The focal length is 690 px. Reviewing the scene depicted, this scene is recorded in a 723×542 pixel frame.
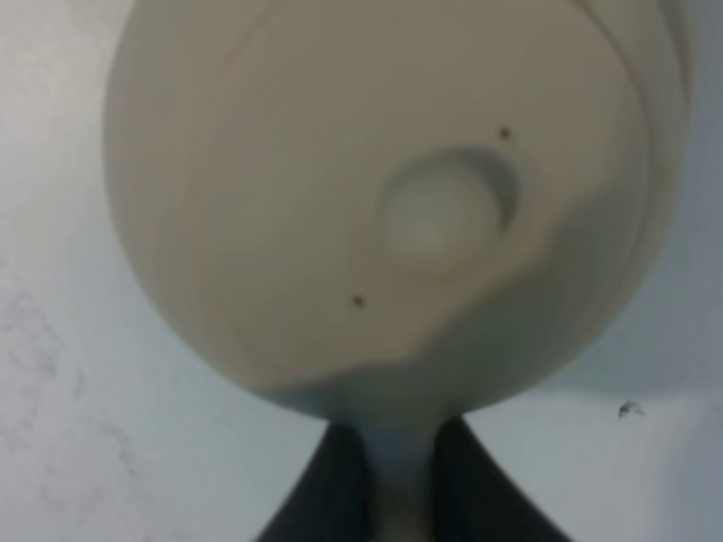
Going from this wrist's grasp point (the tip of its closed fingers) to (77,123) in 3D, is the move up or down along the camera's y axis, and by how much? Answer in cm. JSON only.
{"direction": "up", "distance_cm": 6.1}

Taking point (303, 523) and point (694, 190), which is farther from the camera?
point (694, 190)

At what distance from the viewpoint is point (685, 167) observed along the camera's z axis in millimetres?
156

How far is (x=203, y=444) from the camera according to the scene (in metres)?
0.179

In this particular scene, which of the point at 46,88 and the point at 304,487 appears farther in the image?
the point at 46,88

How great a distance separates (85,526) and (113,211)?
0.092 metres

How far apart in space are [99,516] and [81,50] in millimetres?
121

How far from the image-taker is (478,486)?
9.0 centimetres

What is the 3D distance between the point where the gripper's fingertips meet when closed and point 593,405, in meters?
0.084

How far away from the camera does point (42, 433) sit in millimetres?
176

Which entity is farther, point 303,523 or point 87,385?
point 87,385

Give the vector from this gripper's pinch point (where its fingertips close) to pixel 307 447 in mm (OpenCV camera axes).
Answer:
(-17, 16, 61)

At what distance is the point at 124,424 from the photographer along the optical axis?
17.6 cm

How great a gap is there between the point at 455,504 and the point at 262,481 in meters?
0.107

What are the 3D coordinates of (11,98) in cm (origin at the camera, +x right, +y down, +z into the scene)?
(-7.3, -3.6, 14.4)

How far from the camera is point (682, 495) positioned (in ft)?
0.637

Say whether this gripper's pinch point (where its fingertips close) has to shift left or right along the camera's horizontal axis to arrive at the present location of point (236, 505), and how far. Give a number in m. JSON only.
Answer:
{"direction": "left", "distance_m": 0.037}

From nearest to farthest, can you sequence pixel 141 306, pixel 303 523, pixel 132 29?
pixel 303 523
pixel 132 29
pixel 141 306

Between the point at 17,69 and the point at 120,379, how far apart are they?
2.94 inches

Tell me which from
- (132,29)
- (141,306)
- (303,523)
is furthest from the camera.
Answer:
(141,306)

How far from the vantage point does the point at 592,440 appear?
0.185m

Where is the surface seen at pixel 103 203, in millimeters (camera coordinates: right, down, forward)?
(-58, -15, 153)

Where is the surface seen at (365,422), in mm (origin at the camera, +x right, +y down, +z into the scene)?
(0, 24, 112)

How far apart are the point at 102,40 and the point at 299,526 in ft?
0.349

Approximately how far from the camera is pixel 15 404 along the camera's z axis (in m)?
0.172

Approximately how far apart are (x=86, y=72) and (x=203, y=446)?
0.095 metres

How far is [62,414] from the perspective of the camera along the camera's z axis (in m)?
0.174
